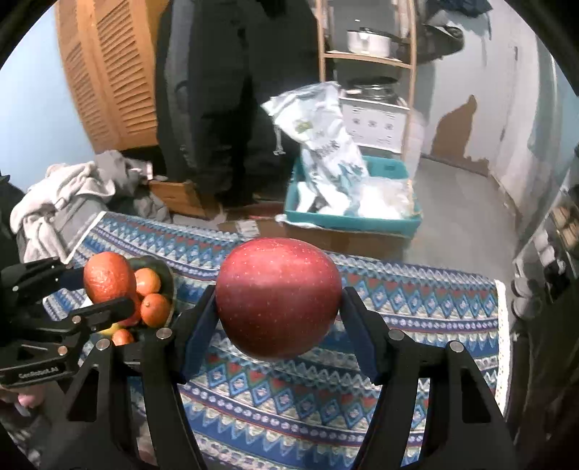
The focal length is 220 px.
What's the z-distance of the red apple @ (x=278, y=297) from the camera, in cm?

Around 9.4 cm.

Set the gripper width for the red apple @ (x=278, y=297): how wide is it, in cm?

Just about 6.3 cm.

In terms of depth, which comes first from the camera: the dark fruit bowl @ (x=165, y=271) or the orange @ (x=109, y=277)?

It looks like the orange is nearer.

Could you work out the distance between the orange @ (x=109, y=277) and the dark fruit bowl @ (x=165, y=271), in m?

I get 0.300 m.

